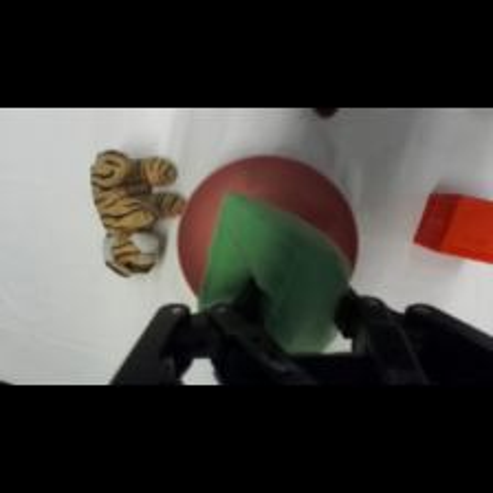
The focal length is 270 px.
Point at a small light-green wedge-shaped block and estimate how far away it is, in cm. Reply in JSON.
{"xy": [276, 276], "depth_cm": 12.9}
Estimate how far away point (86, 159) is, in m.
0.33
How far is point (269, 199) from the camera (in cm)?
29.7
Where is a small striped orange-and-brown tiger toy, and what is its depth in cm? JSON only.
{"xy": [133, 210], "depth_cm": 26.7}
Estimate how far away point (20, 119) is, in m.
0.32
